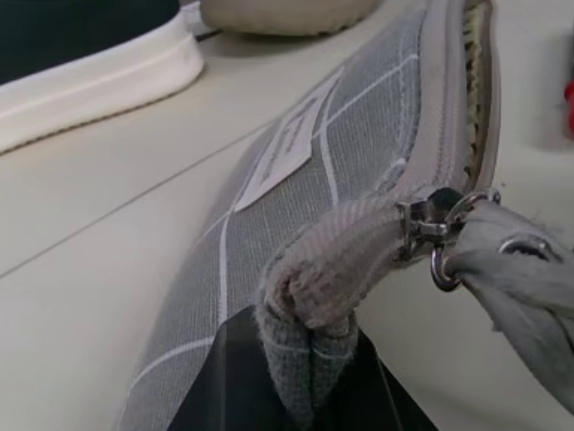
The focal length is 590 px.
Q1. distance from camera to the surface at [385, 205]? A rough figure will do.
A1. 72 millimeters

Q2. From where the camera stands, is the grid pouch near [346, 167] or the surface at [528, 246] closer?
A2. The surface at [528, 246]

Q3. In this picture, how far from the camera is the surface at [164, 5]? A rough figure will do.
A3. 357 millimeters

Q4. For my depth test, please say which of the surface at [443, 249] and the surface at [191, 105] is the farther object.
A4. The surface at [191, 105]

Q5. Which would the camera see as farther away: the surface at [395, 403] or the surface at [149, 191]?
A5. The surface at [149, 191]

